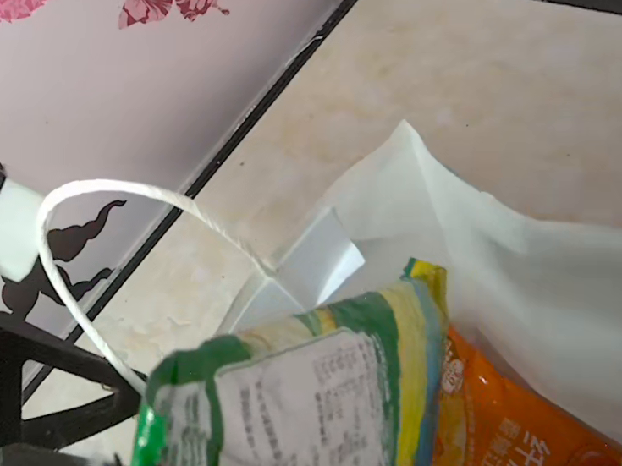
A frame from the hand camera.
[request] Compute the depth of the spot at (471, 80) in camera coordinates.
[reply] The spot at (471, 80) sits about 57.8cm away.
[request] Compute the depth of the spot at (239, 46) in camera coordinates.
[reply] The spot at (239, 46) sits about 65.8cm away.
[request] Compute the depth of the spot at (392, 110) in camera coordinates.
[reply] The spot at (392, 110) sits about 59.1cm away.
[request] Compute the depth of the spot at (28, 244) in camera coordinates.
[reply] The spot at (28, 244) sits about 17.0cm away.
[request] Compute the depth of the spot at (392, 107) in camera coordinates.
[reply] The spot at (392, 107) sits about 59.3cm away.
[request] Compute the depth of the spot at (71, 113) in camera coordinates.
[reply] The spot at (71, 113) sits about 53.0cm away.
